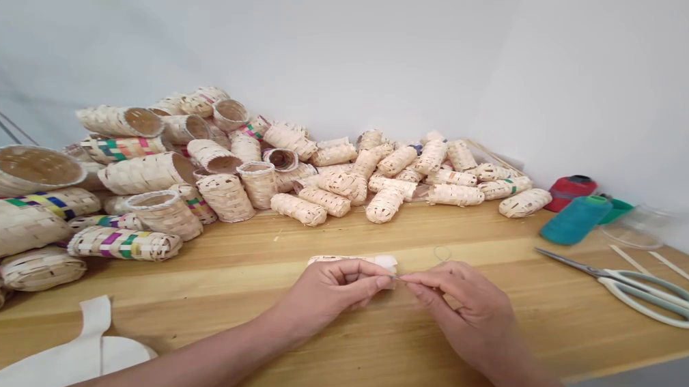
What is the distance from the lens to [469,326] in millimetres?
149

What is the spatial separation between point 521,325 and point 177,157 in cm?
62.0

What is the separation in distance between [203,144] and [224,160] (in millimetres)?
56

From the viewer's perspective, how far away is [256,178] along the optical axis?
0.42 m

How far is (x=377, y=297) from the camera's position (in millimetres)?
247

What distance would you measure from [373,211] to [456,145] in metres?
0.37

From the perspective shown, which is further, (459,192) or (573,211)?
(459,192)

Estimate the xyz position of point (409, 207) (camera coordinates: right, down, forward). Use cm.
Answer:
(14.4, 4.4, 46.7)

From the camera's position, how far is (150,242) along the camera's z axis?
316 millimetres

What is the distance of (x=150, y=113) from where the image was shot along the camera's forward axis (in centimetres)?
42.7

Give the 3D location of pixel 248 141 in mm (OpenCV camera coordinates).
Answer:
(-208, -147, 512)

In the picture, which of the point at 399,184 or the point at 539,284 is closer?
the point at 539,284

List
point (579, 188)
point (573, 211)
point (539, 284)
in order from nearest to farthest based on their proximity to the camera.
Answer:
point (539, 284) → point (573, 211) → point (579, 188)

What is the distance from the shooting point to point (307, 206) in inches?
15.50

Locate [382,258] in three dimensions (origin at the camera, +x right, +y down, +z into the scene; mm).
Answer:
(47, 108, 254)

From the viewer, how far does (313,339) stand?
0.672ft

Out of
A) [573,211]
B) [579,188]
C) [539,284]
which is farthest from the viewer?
[579,188]

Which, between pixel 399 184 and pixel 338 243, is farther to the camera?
pixel 399 184

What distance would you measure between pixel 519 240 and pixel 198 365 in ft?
1.52

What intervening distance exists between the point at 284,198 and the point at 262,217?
76 mm

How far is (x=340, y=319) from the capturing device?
0.23 meters

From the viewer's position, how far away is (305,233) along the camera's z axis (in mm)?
388

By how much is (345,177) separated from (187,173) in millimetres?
310
